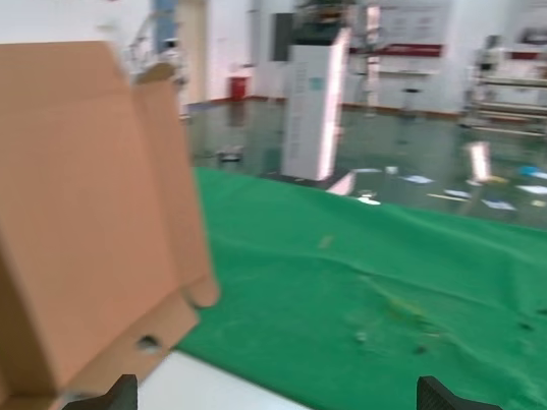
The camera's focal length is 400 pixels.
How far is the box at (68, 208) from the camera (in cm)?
34.4
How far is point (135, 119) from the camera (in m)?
0.411
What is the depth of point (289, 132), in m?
2.558
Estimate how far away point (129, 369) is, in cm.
37.7
